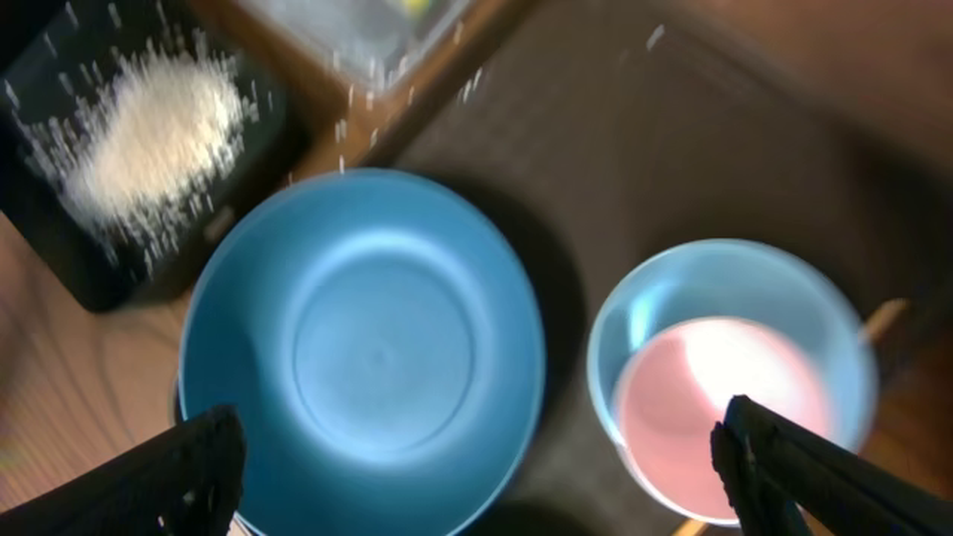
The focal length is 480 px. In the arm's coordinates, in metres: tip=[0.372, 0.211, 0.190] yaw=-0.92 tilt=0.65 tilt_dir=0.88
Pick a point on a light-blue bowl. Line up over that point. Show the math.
Light-blue bowl: at (715, 283)
Going straight down, the gripper lands at: (525, 396)
Offset right in the image ~ 0.096 m
Offset up in the image ~ 0.057 m
Image right, in the arm's axes = (cos(yaw), sin(yaw)) = (cos(-0.92), sin(-0.92)) = (0.606, -0.796)
Image up, in the arm's axes = (-sin(yaw), cos(yaw)) = (0.796, 0.606)
Move = offset right * image right + offset up * image up = 0.096 * (0.606, -0.796) + 0.057 * (0.796, 0.606) = (0.104, -0.042) m
New position = tip + move = (0.372, 0.211) + (0.104, -0.042) = (0.476, 0.169) m
Length of the move = sqrt(0.104**2 + (-0.042)**2) = 0.112 m
Lined up before the move (within 0.02 m)? 0.112 >= 0.02, so no
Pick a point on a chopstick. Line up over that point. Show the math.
Chopstick: at (882, 316)
Going straight down, the gripper lands at: (525, 396)
Offset right in the image ~ 0.188 m
Offset up in the image ~ 0.043 m
Image right, in the arm's axes = (cos(yaw), sin(yaw)) = (cos(-0.92), sin(-0.92)) = (0.606, -0.796)
Image up, in the arm's axes = (-sin(yaw), cos(yaw)) = (0.796, 0.606)
Move = offset right * image right + offset up * image up = 0.188 * (0.606, -0.796) + 0.043 * (0.796, 0.606) = (0.148, -0.124) m
New position = tip + move = (0.372, 0.211) + (0.148, -0.124) = (0.520, 0.087) m
Length of the move = sqrt(0.148**2 + (-0.124)**2) = 0.193 m
Lined up before the move (within 0.02 m)? 0.193 >= 0.02, so no
